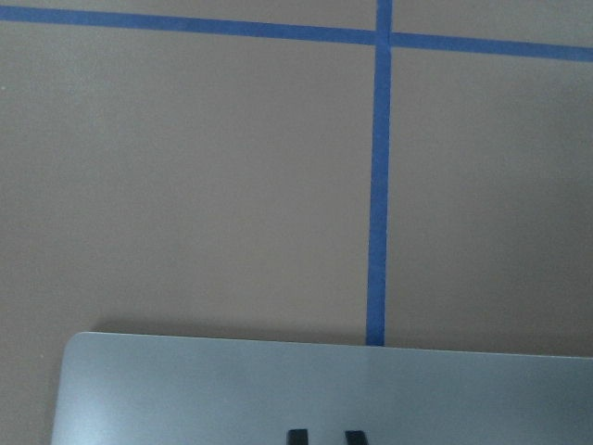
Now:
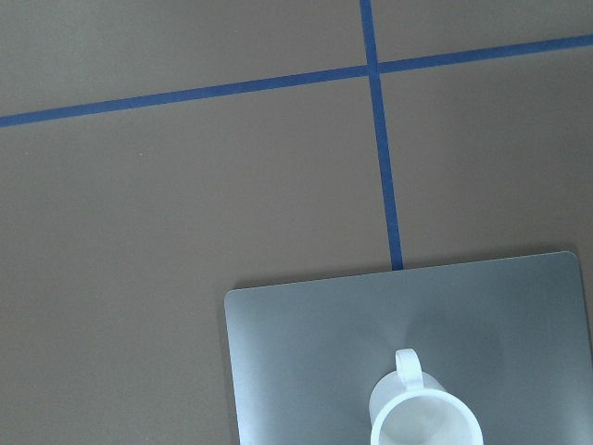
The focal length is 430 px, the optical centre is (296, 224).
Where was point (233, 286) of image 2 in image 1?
[93, 326]
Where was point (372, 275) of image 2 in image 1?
[330, 348]
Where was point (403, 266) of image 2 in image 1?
[384, 340]
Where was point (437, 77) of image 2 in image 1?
[474, 67]
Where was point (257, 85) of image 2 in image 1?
[209, 26]
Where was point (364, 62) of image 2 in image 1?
[372, 27]
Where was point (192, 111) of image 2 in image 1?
[103, 42]
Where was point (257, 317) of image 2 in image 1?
[115, 386]
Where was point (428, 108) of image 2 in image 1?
[455, 106]
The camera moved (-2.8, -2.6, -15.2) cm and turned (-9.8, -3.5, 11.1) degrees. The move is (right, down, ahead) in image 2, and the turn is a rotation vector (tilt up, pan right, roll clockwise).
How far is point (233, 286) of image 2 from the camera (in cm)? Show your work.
Same point in image 1: (93, 326)
Lens distortion: small
Without the rotation = (93, 326) rotated by (9.8, 3.5, -11.1) degrees = (145, 282)
Parallax in x = 145 - 233 = -88 px
Pixels from centre = 145 - 296 = -151 px
Depth = (focal length * move right - pixels from centre * move ahead) / parallax = (430 * (-2.8) - (-151) * (-15.2)) / (-88) = (-1204 - 2295.2) / (-88) = -3499.2 / (-88) = 39.8 cm
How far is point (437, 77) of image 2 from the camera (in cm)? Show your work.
Same point in image 1: (474, 67)
Lens distortion: small
Without the rotation = (474, 67) rotated by (9.8, 3.5, -11.1) degrees = (478, -68)
Parallax in y = -68 - 77 = -145 px
Pixels from centre = -68 - 224 = -292 px
Depth = (focal length * move down - pixels from centre * move ahead) / parallax = (430 * (-2.6) - (-292) * (-15.2)) / (-145) = (-1118 - 4438.4) / (-145) = -5556.4 / (-145) = 38.3 cm
